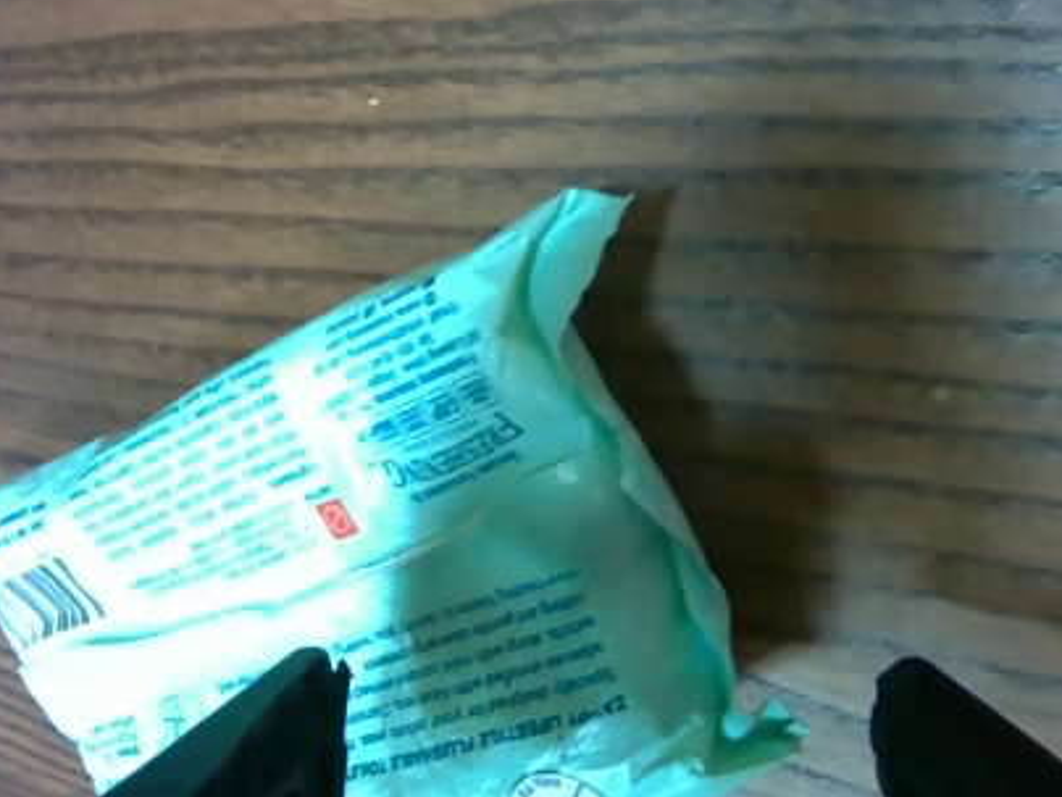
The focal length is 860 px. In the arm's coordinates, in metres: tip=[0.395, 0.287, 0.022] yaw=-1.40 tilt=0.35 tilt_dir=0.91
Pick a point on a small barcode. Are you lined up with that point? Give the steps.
Small barcode: pixel (43, 601)
Spot straight below the gripper: (631, 698)
Gap right in the picture ~ -0.086 m
Gap up in the picture ~ 0.001 m
Picture right, in the arm's axes = (cos(yaw), sin(yaw)) = (cos(-1.40), sin(-1.40)) = (0.170, -0.985)
Picture up, in the arm's axes = (-sin(yaw), cos(yaw)) = (0.985, 0.170)
Move = gap right * picture right + gap up * picture up = -0.086 * (0.170, -0.985) + 0.001 * (0.985, 0.170) = (-0.014, 0.085) m
Goal = tip + move = (0.395, 0.287) + (-0.014, 0.085) = (0.381, 0.372) m
Distance to move = sqrt((-0.014)**2 + 0.085**2) = 0.086 m
Lined up (within 0.02 m)? 0.086 >= 0.02, so no
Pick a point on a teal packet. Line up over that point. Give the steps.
Teal packet: pixel (392, 503)
Spot straight below the gripper: (631, 698)
Gap right in the picture ~ -0.029 m
Gap up in the picture ~ 0.020 m
Picture right, in the arm's axes = (cos(yaw), sin(yaw)) = (cos(-1.40), sin(-1.40)) = (0.170, -0.985)
Picture up, in the arm's axes = (-sin(yaw), cos(yaw)) = (0.985, 0.170)
Move = gap right * picture right + gap up * picture up = -0.029 * (0.170, -0.985) + 0.020 * (0.985, 0.170) = (0.015, 0.032) m
Goal = tip + move = (0.395, 0.287) + (0.015, 0.032) = (0.410, 0.319) m
Distance to move = sqrt(0.015**2 + 0.032**2) = 0.035 m
Already lined up (within 0.02 m)? 0.035 >= 0.02, so no
